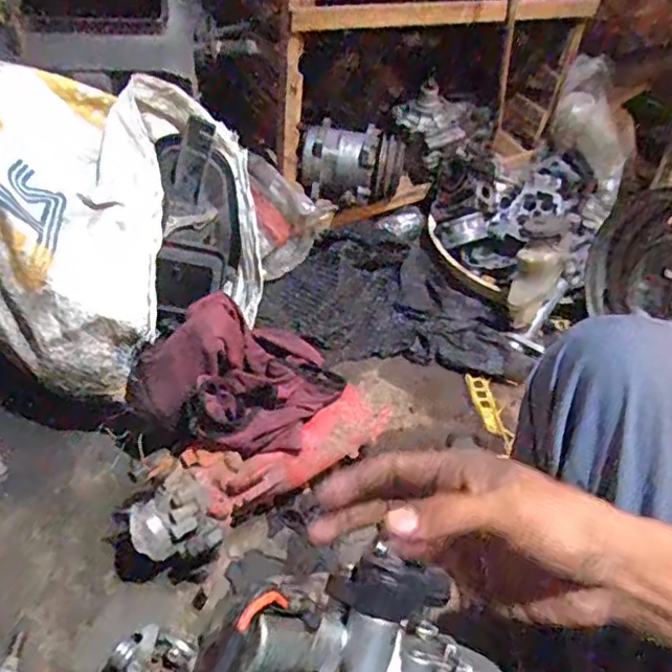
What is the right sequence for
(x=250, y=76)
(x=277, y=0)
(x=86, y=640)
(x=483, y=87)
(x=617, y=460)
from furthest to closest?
(x=483, y=87), (x=250, y=76), (x=277, y=0), (x=86, y=640), (x=617, y=460)

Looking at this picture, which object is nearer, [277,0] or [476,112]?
[277,0]

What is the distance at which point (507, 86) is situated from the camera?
3.977 ft

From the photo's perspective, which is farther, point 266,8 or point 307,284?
point 307,284

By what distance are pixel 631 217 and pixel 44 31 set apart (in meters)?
1.00

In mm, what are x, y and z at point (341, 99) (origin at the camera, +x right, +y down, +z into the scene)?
(10, -425, 1141)

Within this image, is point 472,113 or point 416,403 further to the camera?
point 472,113

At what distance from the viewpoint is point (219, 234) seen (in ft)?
3.07

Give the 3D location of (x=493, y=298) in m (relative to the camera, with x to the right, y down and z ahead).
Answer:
(0.279, -0.066, 1.124)

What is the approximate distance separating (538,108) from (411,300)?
0.48 meters

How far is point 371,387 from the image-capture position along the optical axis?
1.00 meters

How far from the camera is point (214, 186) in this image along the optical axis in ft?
3.00

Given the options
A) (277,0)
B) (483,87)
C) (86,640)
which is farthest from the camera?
(483,87)

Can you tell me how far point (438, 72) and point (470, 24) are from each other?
12.6 cm

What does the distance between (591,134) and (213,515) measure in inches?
39.67

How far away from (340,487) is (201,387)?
40.2 centimetres

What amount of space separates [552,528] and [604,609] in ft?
0.17

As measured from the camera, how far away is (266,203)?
3.625 feet

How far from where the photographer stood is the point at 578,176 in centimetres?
123.2

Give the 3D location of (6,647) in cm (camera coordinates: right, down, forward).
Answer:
(-36.4, 34.4, 70.1)

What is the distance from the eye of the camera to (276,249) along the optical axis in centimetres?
111.0

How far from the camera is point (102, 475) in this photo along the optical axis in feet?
2.79

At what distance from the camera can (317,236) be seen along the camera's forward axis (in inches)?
44.63
